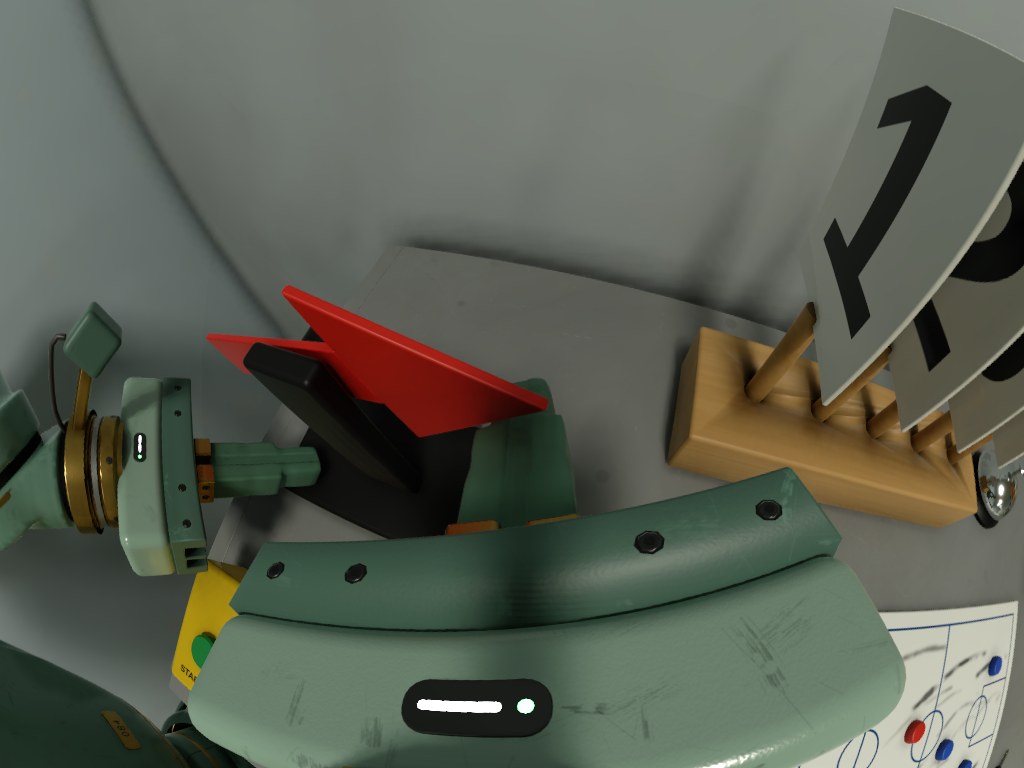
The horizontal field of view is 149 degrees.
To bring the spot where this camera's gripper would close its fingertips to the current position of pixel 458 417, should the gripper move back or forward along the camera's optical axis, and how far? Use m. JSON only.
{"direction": "back", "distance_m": 0.021}

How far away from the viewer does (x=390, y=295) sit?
13.56 inches

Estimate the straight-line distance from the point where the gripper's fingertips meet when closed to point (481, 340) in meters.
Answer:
0.17

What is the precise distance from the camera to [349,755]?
3.0 cm

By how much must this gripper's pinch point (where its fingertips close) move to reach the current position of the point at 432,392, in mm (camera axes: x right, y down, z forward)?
(-30, -5, -32)

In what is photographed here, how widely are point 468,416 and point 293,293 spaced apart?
6.7 cm

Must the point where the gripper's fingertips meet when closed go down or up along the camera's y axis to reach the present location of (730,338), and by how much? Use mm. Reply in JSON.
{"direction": "up", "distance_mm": 38}

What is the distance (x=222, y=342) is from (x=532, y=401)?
0.16 meters

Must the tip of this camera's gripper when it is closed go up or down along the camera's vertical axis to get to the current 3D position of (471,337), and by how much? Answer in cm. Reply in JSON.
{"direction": "up", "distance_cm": 4.4}

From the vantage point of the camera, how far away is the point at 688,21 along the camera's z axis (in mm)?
144

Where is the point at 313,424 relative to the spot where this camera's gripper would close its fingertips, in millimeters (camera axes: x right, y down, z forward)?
(-97, 11, 13)

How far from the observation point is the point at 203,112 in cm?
28.4

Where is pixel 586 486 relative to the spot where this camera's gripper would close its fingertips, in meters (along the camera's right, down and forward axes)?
(0.042, 0.058, 0.093)

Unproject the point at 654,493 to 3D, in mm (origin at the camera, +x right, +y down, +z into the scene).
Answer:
(92, 71, 238)

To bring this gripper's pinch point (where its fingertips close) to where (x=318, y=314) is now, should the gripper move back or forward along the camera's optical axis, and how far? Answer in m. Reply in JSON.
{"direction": "back", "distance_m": 0.052}

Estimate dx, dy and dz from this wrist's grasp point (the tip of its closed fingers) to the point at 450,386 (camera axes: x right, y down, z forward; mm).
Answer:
(-23, -7, -41)

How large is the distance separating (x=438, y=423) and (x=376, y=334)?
0.05 m

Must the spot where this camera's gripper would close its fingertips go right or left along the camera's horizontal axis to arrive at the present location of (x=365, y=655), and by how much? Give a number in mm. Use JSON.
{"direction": "left", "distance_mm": 27}

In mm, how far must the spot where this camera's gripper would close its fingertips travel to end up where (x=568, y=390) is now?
134

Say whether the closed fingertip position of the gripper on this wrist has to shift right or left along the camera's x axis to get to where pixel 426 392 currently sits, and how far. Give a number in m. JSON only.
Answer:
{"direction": "left", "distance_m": 0.032}
